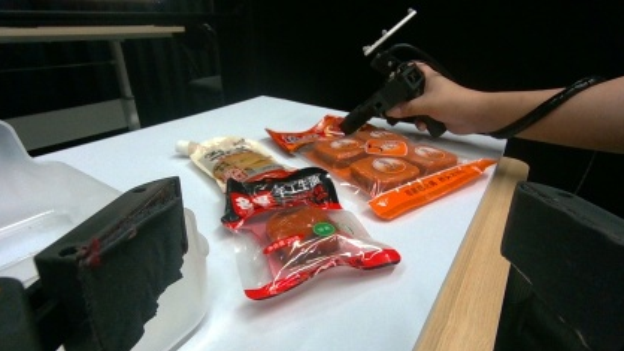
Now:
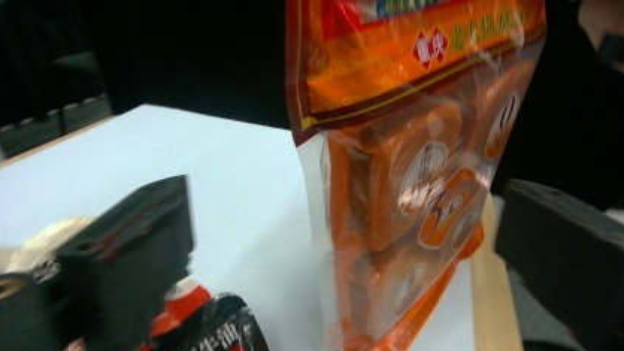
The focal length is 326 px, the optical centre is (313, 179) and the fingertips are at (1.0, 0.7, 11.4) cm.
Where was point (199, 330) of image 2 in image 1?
[298, 177]
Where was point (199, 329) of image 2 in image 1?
[298, 176]
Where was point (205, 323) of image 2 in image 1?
[301, 174]
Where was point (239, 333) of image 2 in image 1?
[321, 180]
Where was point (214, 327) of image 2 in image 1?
[306, 176]
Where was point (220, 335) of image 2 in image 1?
[310, 180]
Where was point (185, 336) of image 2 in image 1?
[290, 178]
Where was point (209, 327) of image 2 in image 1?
[304, 176]
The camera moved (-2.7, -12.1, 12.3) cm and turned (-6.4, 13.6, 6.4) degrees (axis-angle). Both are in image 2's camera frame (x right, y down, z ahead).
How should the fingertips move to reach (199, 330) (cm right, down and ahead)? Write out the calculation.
Same point in image 1: (298, 177)
Lens distortion: small
Without the rotation = (298, 177) rotated by (6.4, -13.6, -6.4) degrees = (216, 146)
Disparity in y = 146 - 330 = -184 px
Pixels from centre = 146 - 179 = -33 px
Depth = (focal length · move down - pixels from centre · move ahead) / disparity = (326 · (-12.1) - (-33) · 12.3) / (-184) = (-3944.6 - (-405.9)) / (-184) = -3538.7 / (-184) = 19.2 cm
Right of the camera = (x - centre x) · depth / focal length = (199 - 313) · 19.2 / 326 = -6.7 cm
Down from the camera = (y - centre y) · depth / focal length = (330 - 179) · 19.2 / 326 = 8.9 cm
Offset = (right, down, depth) - fingertips = (-6.7, 8.9, 19.2) - (1.0, 0.7, 11.4) = (-7.7, 8.2, 7.8) cm
Is that point where the fingertips would close? no
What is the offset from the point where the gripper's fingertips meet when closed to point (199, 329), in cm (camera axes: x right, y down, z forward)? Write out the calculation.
Same point in image 1: (298, 176)
Lens distortion: small
Without the rotation = (298, 176) rotated by (6.4, -13.6, -6.4) degrees = (215, 145)
Disparity in y = 145 - 329 = -184 px
Pixels from centre = 145 - 179 = -34 px
Depth = (focal length · move down - pixels from centre · move ahead) / disparity = (326 · (-12.1) - (-34) · 12.3) / (-184) = (-3944.6 - (-418.2)) / (-184) = -3526.4 / (-184) = 19.2 cm
Right of the camera = (x - centre x) · depth / focal length = (199 - 313) · 19.2 / 326 = -6.7 cm
Down from the camera = (y - centre y) · depth / focal length = (329 - 179) · 19.2 / 326 = 8.8 cm
Offset = (right, down, depth) - fingertips = (-6.7, 8.8, 19.2) - (1.0, 0.7, 11.4) = (-7.7, 8.1, 7.8) cm
Is that point where the fingertips would close? no
